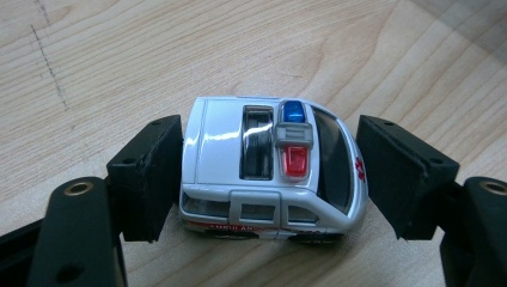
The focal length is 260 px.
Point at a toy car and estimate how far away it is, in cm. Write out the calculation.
Location: (273, 176)
Opposite edges: (182, 164), (365, 173)
Apparent span = √((365 - 182)² + (173 - 164)²) = 183 px
True span ≈ 5.8 cm
Distance from the camera = focal length · true span / apparent span = 260 · 5.8 / 183 = 8.2 cm
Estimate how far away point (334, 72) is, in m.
0.126
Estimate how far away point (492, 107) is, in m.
0.119
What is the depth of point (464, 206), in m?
0.061
